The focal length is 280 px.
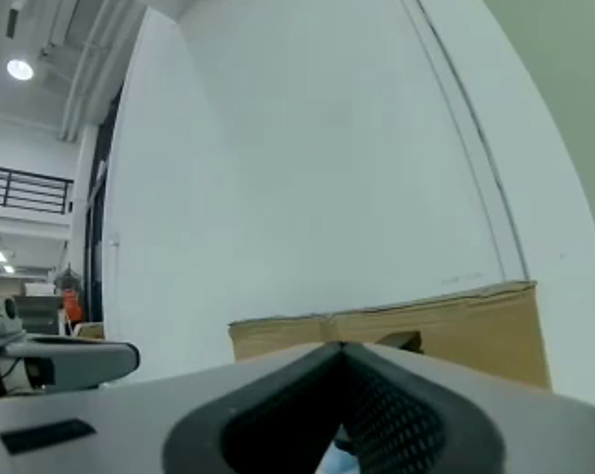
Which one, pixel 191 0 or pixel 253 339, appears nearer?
pixel 253 339

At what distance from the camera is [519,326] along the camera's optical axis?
25.3 cm

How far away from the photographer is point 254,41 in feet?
2.539

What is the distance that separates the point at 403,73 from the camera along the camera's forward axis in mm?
418

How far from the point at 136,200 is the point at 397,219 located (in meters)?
1.458

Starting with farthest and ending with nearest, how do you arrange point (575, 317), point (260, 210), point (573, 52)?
point (260, 210) > point (573, 52) > point (575, 317)

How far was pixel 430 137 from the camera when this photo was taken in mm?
380

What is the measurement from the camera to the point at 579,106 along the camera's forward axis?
277mm

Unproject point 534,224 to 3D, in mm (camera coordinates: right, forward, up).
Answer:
(274, 256, 9)

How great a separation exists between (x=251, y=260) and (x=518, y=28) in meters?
0.757

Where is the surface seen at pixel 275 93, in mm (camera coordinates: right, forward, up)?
(-66, 665, 362)

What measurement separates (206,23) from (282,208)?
113.2cm

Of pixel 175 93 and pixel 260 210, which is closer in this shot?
pixel 260 210

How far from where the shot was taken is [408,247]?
39.9 cm

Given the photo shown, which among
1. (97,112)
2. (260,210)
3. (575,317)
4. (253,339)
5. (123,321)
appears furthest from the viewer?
(97,112)

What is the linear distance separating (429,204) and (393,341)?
207mm

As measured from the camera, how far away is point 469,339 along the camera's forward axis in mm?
294

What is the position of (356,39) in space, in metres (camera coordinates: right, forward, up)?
(0.112, 0.496, 0.414)

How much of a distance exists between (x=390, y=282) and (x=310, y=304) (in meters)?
0.170

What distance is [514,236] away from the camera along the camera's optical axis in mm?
282

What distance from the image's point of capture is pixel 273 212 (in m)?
0.625

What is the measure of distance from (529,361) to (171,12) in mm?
2144

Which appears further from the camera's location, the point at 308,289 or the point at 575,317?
the point at 308,289
